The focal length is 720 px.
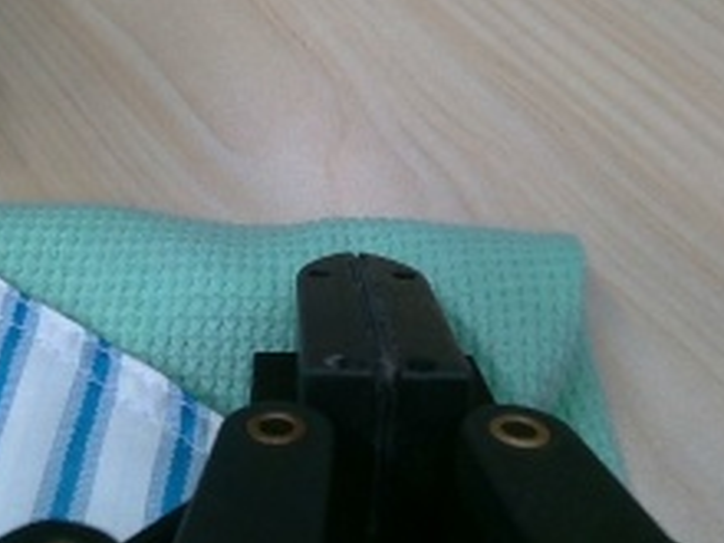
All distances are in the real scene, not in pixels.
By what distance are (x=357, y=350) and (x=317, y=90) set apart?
91 mm

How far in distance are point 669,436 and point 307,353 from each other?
0.077 meters

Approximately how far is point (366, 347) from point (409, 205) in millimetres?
69

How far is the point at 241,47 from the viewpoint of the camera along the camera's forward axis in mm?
158

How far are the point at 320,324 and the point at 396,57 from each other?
0.308 feet

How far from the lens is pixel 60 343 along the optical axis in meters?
0.115

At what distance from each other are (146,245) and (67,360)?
24mm

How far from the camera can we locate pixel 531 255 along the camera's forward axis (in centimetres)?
12.8

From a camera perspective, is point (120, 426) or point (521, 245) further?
point (521, 245)

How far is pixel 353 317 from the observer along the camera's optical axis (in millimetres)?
83

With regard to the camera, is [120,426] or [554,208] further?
[554,208]

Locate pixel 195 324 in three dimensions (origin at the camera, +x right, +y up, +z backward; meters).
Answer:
(-0.023, -0.007, -0.097)

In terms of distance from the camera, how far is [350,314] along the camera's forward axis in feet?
0.276

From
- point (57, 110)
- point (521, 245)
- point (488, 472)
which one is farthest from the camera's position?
point (57, 110)

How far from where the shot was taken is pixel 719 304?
0.445 ft

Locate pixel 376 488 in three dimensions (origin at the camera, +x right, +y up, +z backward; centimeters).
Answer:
(0.1, -2.3, -7.6)

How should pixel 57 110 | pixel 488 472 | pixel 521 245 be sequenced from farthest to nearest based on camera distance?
1. pixel 57 110
2. pixel 521 245
3. pixel 488 472

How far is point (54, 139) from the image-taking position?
146 mm

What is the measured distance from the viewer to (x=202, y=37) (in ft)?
0.523

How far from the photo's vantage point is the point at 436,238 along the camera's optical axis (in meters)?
0.126

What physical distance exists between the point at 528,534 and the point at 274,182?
0.324 feet

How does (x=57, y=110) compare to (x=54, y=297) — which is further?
(x=57, y=110)

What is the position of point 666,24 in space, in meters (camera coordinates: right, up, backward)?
(0.067, 0.055, -0.165)
